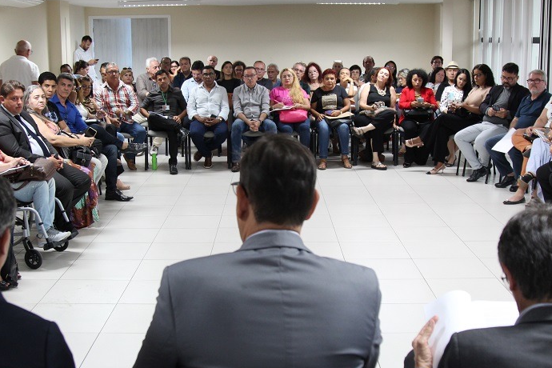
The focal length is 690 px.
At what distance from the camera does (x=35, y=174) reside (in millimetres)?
4776

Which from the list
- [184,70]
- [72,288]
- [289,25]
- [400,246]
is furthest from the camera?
[289,25]

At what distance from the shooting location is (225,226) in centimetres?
608

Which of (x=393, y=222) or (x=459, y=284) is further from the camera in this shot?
(x=393, y=222)

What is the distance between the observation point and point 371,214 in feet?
21.6

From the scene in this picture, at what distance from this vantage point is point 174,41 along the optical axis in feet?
49.3

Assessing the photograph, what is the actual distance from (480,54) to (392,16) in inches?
109

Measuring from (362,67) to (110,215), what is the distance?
9.71 metres

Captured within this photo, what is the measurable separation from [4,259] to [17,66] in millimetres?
8618

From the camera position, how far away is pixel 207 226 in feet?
20.1

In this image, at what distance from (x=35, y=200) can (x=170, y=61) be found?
6.75 m

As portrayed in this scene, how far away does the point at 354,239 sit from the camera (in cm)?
568

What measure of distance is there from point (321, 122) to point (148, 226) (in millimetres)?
3880

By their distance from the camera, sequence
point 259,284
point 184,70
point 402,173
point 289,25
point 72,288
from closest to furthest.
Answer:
point 259,284 → point 72,288 → point 402,173 → point 184,70 → point 289,25

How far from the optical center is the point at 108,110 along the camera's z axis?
8.82 metres

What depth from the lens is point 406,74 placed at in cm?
1011

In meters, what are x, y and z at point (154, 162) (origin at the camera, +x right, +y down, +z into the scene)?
(-1.60, -0.29, 9.05)

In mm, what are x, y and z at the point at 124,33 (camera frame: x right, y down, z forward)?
(-3423, -3405, 15502)

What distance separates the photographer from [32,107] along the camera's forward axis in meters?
5.96

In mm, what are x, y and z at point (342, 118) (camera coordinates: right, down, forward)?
(896, -887, 9449)

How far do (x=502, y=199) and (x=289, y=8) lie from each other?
8872 millimetres

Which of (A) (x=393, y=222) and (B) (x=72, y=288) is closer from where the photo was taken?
(B) (x=72, y=288)

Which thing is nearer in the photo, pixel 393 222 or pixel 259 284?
pixel 259 284
